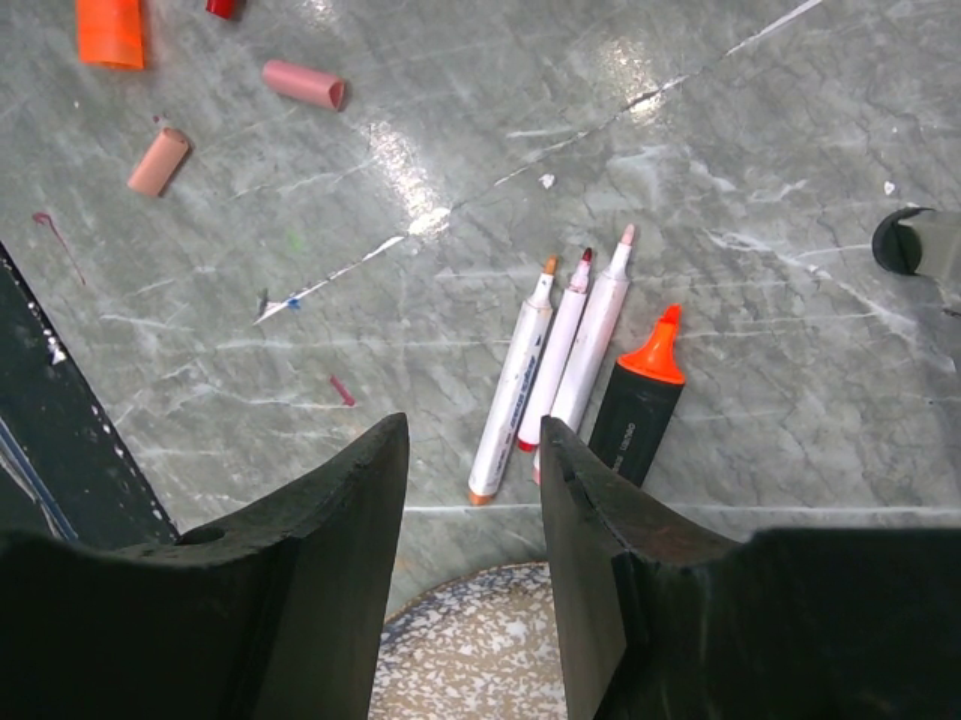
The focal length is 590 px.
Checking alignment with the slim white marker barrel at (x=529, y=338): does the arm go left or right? Right
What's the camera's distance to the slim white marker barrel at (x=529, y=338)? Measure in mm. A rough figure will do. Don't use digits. Two hundred thirty-six millimetres
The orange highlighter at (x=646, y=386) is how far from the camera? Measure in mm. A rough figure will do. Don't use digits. Two hundred twenty-four millimetres
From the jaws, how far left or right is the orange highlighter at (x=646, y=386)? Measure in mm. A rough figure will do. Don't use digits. Right: sixty-four millimetres
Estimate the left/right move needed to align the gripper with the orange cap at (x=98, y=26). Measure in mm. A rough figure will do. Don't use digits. Left: one hundred fifty-eight millimetres
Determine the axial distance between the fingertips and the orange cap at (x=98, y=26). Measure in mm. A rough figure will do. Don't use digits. One hundred seventy-six millimetres
